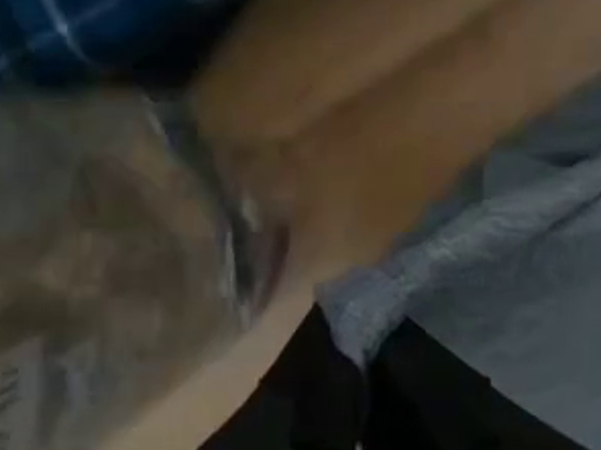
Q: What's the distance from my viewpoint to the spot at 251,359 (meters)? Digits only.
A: 0.231
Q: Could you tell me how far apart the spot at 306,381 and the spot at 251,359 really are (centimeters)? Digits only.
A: 16.0
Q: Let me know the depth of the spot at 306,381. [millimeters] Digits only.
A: 74
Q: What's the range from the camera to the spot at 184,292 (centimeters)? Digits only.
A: 21.7
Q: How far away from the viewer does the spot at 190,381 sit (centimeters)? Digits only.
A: 23.2
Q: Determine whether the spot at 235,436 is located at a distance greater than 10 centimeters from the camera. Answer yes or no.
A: No.
